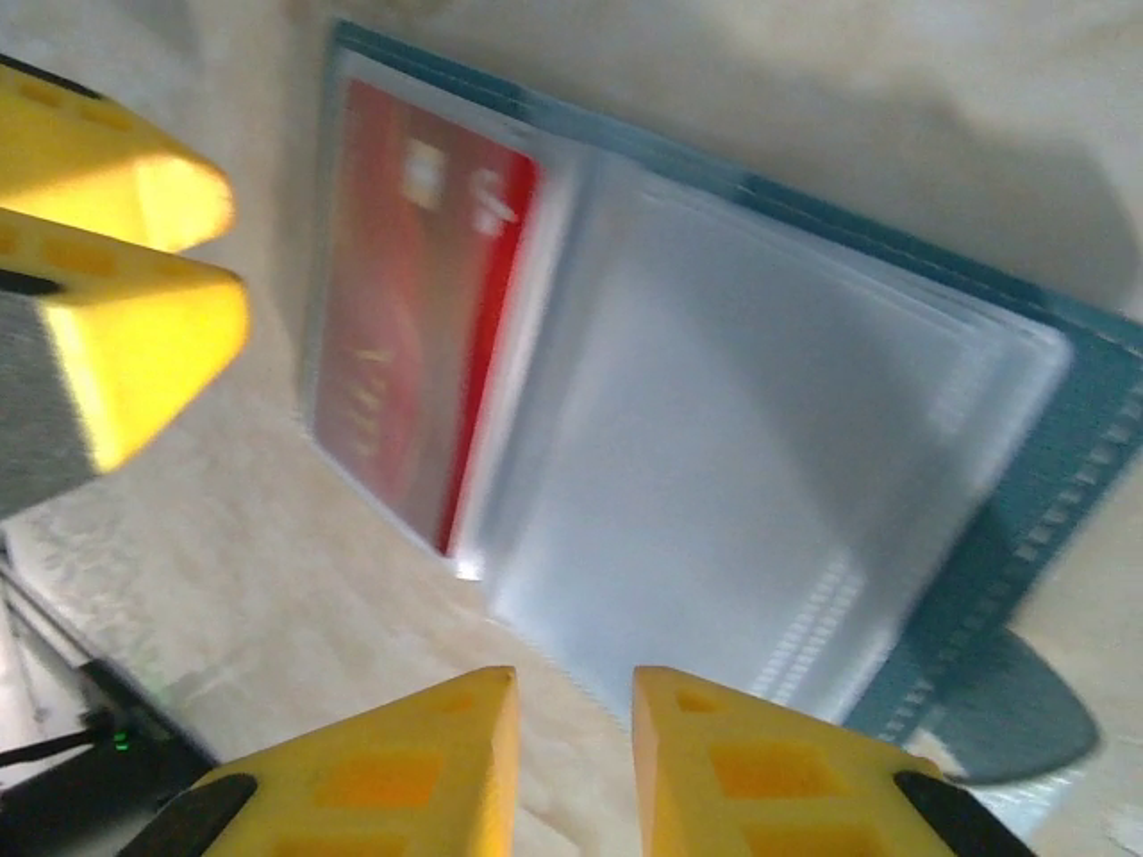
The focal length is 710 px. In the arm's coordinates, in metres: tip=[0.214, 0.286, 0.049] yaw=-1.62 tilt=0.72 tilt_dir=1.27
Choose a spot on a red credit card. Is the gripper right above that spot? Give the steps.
Red credit card: at (434, 197)
Spot straight below the gripper: (721, 591)
Error right in the picture ~ -0.059 m
Error up in the picture ~ 0.066 m
Picture right, in the arm's axes = (cos(yaw), sin(yaw)) = (cos(-1.62), sin(-1.62)) = (-0.049, -0.999)
Picture up, in the arm's axes = (-sin(yaw), cos(yaw)) = (0.999, -0.049)
Move = error right * picture right + error up * picture up = -0.059 * (-0.049, -0.999) + 0.066 * (0.999, -0.049) = (0.069, 0.056) m
Target = tip + move = (0.214, 0.286) + (0.069, 0.056) = (0.283, 0.342) m
Distance to move = sqrt(0.069**2 + 0.056**2) = 0.089 m
Lined up (within 0.02 m)? 0.089 >= 0.02, so no
